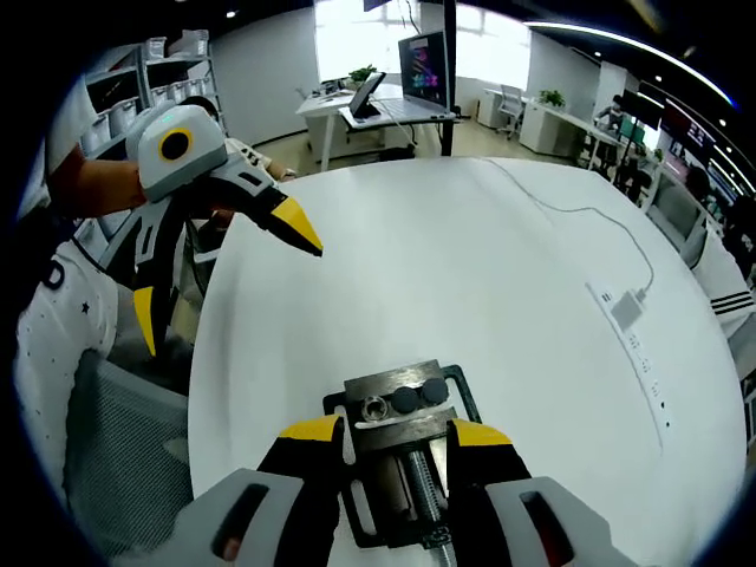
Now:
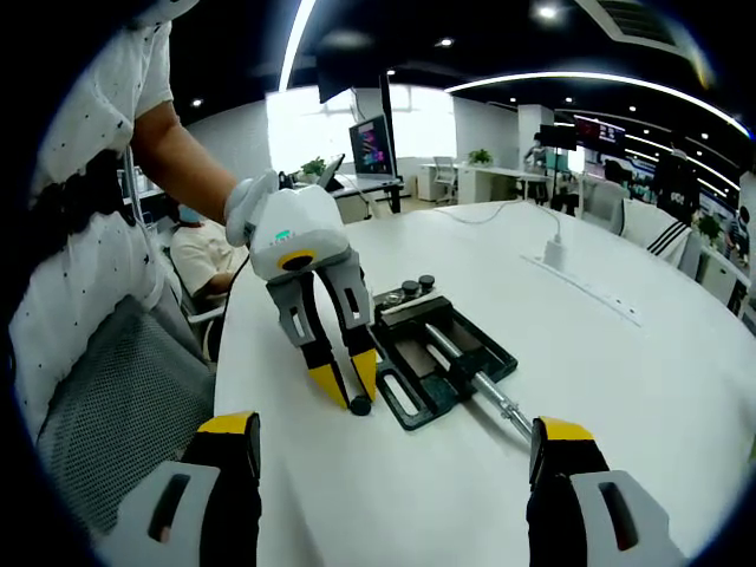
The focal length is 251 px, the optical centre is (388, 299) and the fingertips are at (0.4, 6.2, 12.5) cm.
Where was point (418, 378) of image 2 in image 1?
[387, 508]
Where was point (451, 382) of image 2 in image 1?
[417, 525]
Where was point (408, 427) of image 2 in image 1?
[360, 544]
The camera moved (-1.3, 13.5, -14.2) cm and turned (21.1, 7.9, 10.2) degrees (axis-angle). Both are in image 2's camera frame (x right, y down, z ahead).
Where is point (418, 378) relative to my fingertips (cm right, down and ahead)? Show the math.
Match in image 1: (387, 508)
Lens distortion: too large to triangulate
Depth ≈ 21.1 cm
Right of the camera ≈ 2.6 cm
Down from the camera ≈ 6.9 cm
From the fingertips = (right, down, depth) - fingertips = (2.6, 6.9, 21.1) - (0.4, 6.2, 12.5) = (2.2, 0.7, 8.6) cm
If I closed now, would that point be between the fingertips? no
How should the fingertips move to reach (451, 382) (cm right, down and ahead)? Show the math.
Match in image 1: (417, 525)
Lens distortion: too large to triangulate
Depth ≈ 20.4 cm
Right of the camera ≈ 5.5 cm
Down from the camera ≈ 7.2 cm
From the fingertips = (right, down, depth) - fingertips = (5.5, 7.2, 20.4) - (0.4, 6.2, 12.5) = (5.1, 1.0, 7.9) cm
If I closed now, would that point be between the fingertips? no
